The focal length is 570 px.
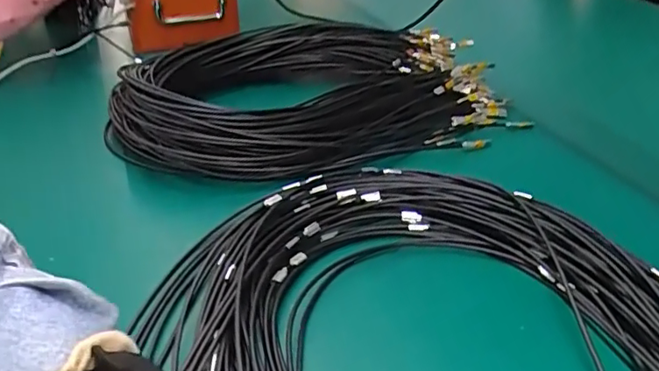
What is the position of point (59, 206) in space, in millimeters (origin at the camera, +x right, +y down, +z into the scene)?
(-525, 42, 1108)

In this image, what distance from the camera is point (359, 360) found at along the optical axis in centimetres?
42.9

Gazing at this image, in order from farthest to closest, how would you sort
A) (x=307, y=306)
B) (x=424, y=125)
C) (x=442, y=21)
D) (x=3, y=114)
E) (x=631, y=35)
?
(x=631, y=35) → (x=442, y=21) → (x=3, y=114) → (x=424, y=125) → (x=307, y=306)

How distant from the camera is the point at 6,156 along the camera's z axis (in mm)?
1037

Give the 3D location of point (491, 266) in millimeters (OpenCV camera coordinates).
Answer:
(131, 66, 463)

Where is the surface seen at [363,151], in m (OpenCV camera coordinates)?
(0.035, -0.035, 0.599)

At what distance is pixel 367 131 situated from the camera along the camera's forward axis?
2.035 ft

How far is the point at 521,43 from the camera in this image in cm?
158.0

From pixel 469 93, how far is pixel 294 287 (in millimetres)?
392

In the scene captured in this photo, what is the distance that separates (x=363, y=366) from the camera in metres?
0.429

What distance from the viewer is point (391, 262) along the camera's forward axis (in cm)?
47.2

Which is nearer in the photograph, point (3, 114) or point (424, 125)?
point (424, 125)

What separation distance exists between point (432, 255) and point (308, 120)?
0.705 feet

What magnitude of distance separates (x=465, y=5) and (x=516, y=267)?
1.064 m

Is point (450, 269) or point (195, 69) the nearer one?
point (450, 269)

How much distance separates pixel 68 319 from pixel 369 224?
279mm

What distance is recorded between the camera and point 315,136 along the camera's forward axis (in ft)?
1.983

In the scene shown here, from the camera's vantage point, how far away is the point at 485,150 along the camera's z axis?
651mm

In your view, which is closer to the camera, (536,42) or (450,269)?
(450,269)

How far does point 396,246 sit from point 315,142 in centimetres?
16.3

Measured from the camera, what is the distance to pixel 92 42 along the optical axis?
0.882 m

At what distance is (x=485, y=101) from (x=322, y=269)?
359 mm

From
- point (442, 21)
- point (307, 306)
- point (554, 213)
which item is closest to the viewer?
point (307, 306)
